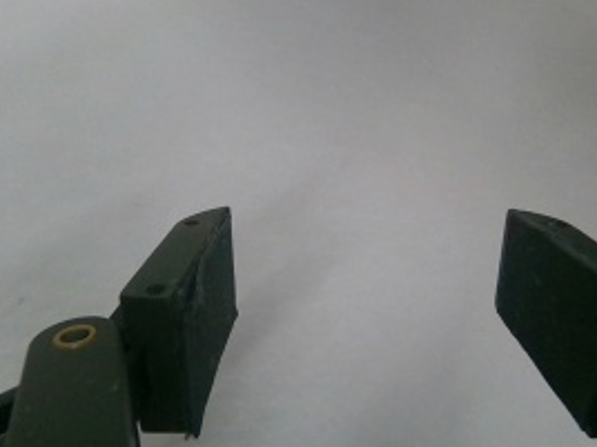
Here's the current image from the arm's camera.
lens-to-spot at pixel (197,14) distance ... 18.3 centimetres
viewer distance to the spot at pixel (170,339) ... 7.1 centimetres
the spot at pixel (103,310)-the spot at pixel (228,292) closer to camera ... the spot at pixel (228,292)
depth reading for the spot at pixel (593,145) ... 21.8 centimetres
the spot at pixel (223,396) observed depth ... 13.3 centimetres
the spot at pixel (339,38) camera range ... 19.8 centimetres
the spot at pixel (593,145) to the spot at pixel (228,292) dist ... 19.8 centimetres
